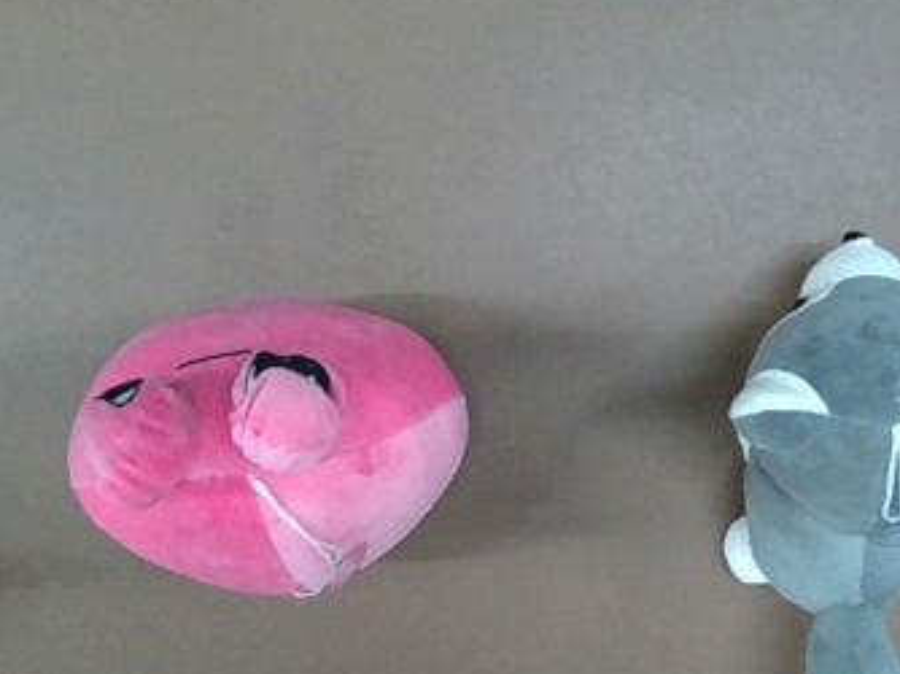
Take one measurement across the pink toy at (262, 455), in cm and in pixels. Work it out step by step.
True span: about 14.4 cm
Opposite edges: (219, 587), (313, 303)
Span in the image = sqrt((313 - 219)^2 + (587 - 303)^2) = 299 px
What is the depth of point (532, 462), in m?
0.597
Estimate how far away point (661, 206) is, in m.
0.573
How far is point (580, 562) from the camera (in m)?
0.608
